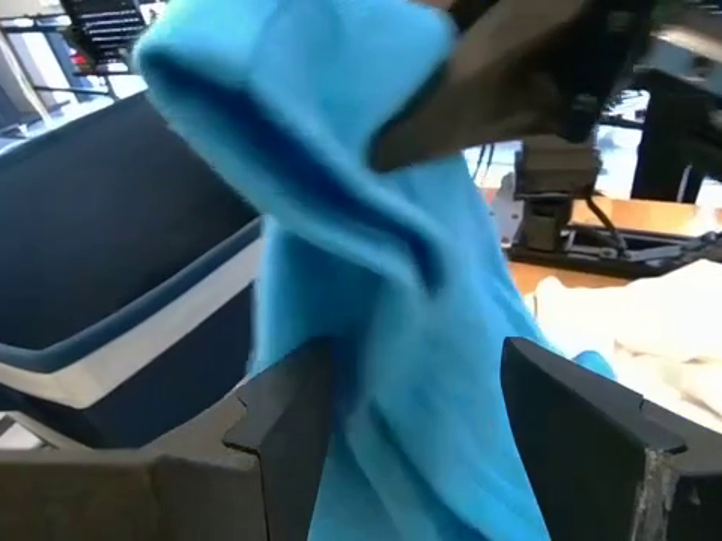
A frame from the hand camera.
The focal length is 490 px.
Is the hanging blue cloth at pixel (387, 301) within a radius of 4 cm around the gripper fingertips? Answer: yes
